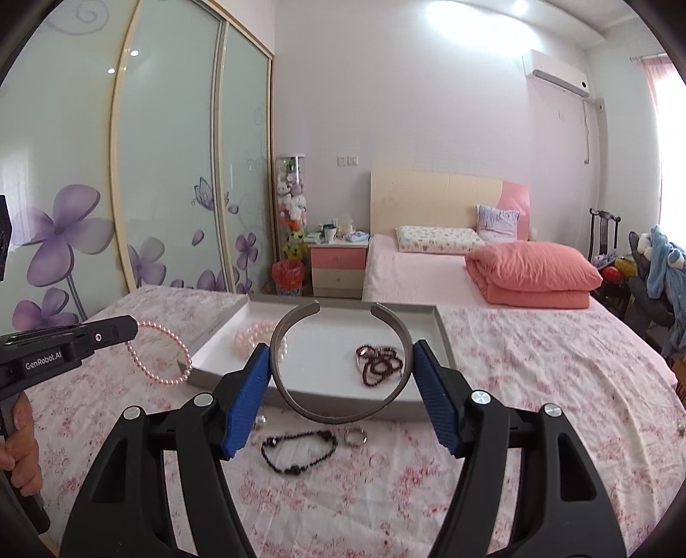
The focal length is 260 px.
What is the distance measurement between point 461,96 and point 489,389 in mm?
2475

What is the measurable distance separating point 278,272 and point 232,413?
2.063 metres

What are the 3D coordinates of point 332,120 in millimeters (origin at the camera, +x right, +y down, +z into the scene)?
(-91, -1381, 2027)

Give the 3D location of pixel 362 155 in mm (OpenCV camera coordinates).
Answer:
(169, -1064, 2108)

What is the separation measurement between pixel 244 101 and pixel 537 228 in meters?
2.839

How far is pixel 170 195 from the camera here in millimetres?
1086

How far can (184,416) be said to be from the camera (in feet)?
0.205

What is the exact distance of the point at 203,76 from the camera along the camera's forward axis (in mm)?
1073

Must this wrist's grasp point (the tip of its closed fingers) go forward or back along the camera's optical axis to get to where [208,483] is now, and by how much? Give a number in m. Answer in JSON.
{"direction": "back", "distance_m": 0.086}

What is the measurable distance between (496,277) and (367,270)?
80.6cm

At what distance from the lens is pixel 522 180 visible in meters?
1.938

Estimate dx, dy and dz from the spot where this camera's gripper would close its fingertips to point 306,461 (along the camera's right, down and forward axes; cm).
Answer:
(-3.3, 12.9, 6.8)

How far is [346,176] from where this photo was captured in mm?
2191

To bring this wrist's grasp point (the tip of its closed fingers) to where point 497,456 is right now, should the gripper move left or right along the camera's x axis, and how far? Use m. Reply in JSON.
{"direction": "right", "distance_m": 0.039}

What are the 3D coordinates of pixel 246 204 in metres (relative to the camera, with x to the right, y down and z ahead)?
(-0.724, -0.561, 1.861)

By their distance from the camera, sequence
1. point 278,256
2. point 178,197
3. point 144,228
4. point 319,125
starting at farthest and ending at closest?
point 278,256
point 319,125
point 178,197
point 144,228

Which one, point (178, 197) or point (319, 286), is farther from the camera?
point (319, 286)

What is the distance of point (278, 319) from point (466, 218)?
6.932 feet

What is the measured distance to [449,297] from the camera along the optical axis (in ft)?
3.925

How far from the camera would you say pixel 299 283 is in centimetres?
212.9

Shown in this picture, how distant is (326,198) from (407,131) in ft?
3.098

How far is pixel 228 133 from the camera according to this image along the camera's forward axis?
1.473 meters

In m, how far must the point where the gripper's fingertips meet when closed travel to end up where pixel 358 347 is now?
0.243

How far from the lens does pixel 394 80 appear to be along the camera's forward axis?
1.816 m

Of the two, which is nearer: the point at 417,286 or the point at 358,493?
the point at 358,493

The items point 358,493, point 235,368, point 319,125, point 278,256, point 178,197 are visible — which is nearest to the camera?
point 358,493

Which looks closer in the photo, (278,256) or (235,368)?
(235,368)
